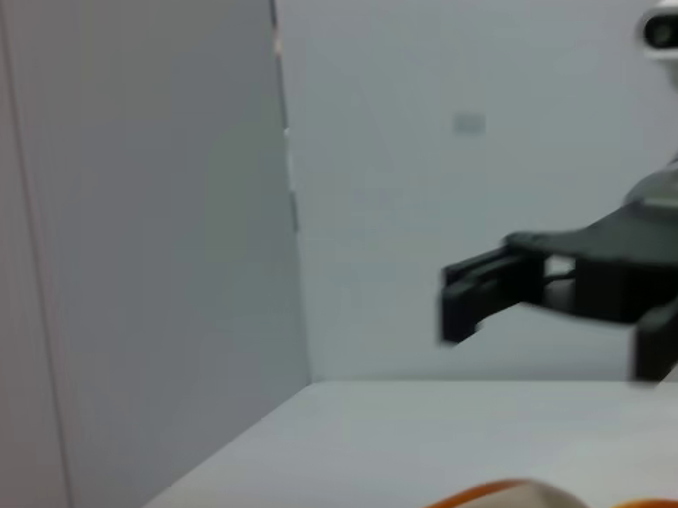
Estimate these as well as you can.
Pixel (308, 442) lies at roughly 74.7 cm from the camera.
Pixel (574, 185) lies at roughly 83.8 cm from the camera.
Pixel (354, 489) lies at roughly 63.4 cm from the camera.
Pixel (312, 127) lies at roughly 90.8 cm from the camera.
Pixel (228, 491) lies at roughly 65.7 cm from the camera.
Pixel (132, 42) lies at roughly 67.5 cm from the camera.
